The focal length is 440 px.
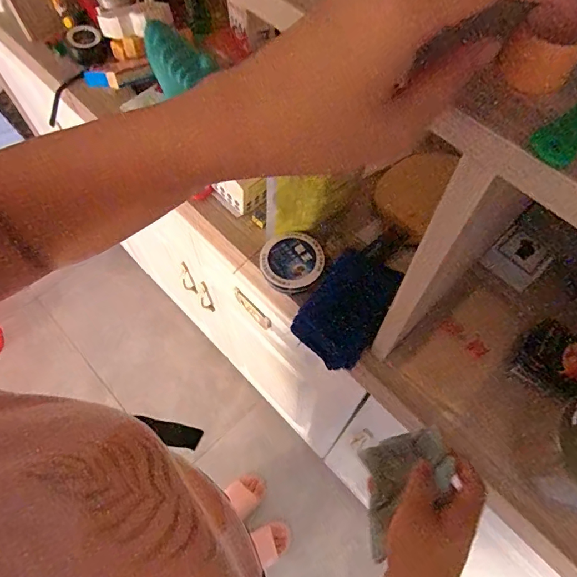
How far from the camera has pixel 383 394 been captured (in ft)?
1.60

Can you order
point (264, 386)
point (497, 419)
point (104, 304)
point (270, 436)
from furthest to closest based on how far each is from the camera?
point (104, 304), point (270, 436), point (264, 386), point (497, 419)

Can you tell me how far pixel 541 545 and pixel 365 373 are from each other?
24.2cm

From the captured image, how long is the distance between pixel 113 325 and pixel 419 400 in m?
1.33

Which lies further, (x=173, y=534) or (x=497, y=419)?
(x=497, y=419)

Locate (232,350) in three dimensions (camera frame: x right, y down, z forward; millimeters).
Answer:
(-153, 171, 1212)

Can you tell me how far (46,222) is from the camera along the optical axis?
0.26 m

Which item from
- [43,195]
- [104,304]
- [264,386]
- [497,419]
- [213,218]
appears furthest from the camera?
[104,304]

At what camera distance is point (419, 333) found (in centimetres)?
49.7

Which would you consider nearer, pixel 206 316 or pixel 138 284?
pixel 206 316

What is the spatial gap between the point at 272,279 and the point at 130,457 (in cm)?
30.4

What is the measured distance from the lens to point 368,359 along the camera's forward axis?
1.581 ft

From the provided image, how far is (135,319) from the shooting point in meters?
1.57

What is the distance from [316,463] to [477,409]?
3.118 ft

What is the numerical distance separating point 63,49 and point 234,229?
0.47 meters

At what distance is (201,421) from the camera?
4.753 ft

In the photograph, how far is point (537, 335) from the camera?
0.48 m

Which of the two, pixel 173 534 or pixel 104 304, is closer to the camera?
pixel 173 534

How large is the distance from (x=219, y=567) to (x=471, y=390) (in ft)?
1.10

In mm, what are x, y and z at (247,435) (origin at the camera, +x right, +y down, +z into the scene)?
(-130, 467, 1408)

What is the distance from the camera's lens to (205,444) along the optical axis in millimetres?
1410

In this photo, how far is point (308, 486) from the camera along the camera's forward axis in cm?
130.1

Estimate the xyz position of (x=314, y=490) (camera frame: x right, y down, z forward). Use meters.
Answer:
(0.077, 0.590, 1.289)
